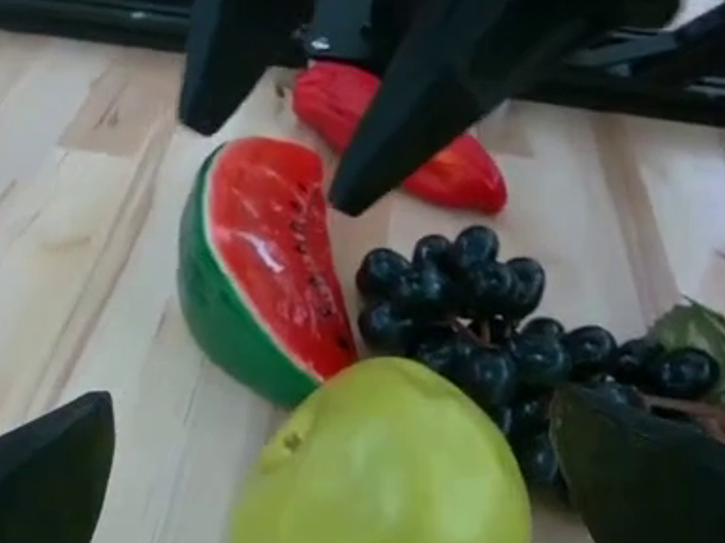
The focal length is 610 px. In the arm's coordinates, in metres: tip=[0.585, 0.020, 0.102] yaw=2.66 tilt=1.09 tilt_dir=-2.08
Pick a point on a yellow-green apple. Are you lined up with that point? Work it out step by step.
Yellow-green apple: pixel (385, 504)
Spot straight below the gripper: (315, 508)
Offset right in the picture ≈ 0.014 m
Offset up in the picture ≈ -0.002 m
Picture right, in the arm's axes = (cos(yaw), sin(yaw)) = (cos(2.66), sin(2.66)) = (-0.886, 0.463)
Picture up, in the arm's axes = (-sin(yaw), cos(yaw)) = (-0.463, -0.886)
Move = offset right × picture right + offset up × picture up = 0.014 × (-0.886, 0.463) + (-0.002) × (-0.463, -0.886) = (-0.011, 0.008) m
Target = tip + move = (0.585, 0.020) + (-0.011, 0.008) = (0.574, 0.028) m
Distance to move = √((-0.011)² + 0.008²) = 0.014 m
Lined up (within 0.02 m)? 0.014 < 0.02, so yes
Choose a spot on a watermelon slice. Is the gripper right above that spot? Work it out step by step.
Watermelon slice: pixel (258, 265)
Spot straight below the gripper: (315, 508)
Offset right in the picture ≈ -0.016 m
Offset up in the picture ≈ 0.103 m
Picture right, in the arm's axes = (cos(yaw), sin(yaw)) = (cos(2.66), sin(2.66)) = (-0.886, 0.463)
Picture up, in the arm's axes = (-sin(yaw), cos(yaw)) = (-0.463, -0.886)
Move = offset right × picture right + offset up × picture up = -0.016 × (-0.886, 0.463) + 0.103 × (-0.463, -0.886) = (-0.034, -0.099) m
Target = tip + move = (0.585, 0.020) + (-0.034, -0.099) = (0.551, -0.079) m
Distance to move = √((-0.034)² + (-0.099)²) = 0.105 m
Lined up (within 0.02 m)? 0.105 ≥ 0.02, so no
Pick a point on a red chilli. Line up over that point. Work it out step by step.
Red chilli: pixel (455, 173)
Spot straight below the gripper: (315, 508)
Offset right in the picture ≈ 0.075 m
Offset up in the picture ≈ 0.180 m
Picture right, in the arm's axes = (cos(yaw), sin(yaw)) = (cos(2.66), sin(2.66)) = (-0.886, 0.463)
Picture up, in the arm's axes = (-sin(yaw), cos(yaw)) = (-0.463, -0.886)
Move = offset right × picture right + offset up × picture up = 0.075 × (-0.886, 0.463) + 0.180 × (-0.463, -0.886) = (-0.150, -0.125) m
Target = tip + move = (0.585, 0.020) + (-0.150, -0.125) = (0.435, -0.105) m
Distance to move = √((-0.150)² + (-0.125)²) = 0.195 m
Already lined up (within 0.02 m)? 0.195 ≥ 0.02, so no
